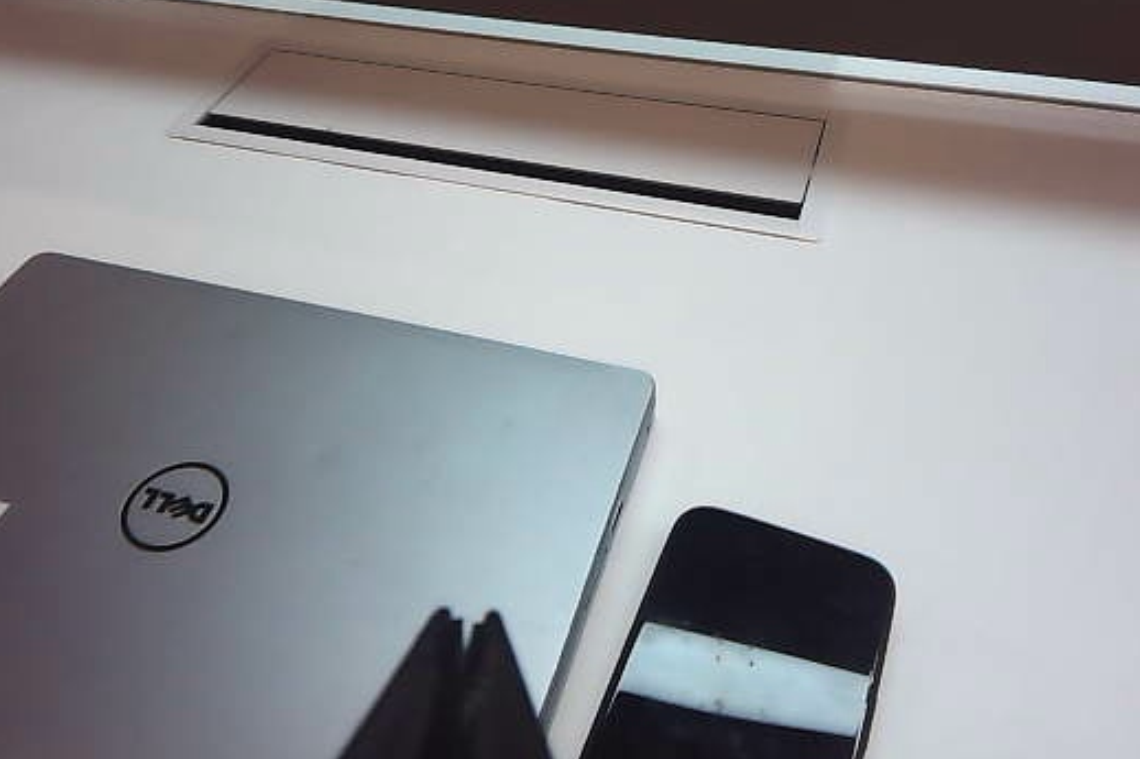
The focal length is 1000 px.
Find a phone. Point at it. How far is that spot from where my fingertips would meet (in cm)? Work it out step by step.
Where the fingertips would meet: pixel (471, 654), depth ≈ 9.6 cm
Phone: pixel (740, 696), depth ≈ 32.4 cm
Forward = object depth - fingertip depth = 32.4 - 9.6 = 22.8 cm
Right of the fingertips ≈ 6.5 cm
Down from the fingertips ≈ 10.2 cm
Distance = √(forward² + right² + down²) = √(22.8² + 6.5² + 10.2²) = 25.8 cm
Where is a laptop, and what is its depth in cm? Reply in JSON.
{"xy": [223, 493], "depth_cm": 38.8}
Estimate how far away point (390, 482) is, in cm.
38.6
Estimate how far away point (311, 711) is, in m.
0.322
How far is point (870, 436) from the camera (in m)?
0.411
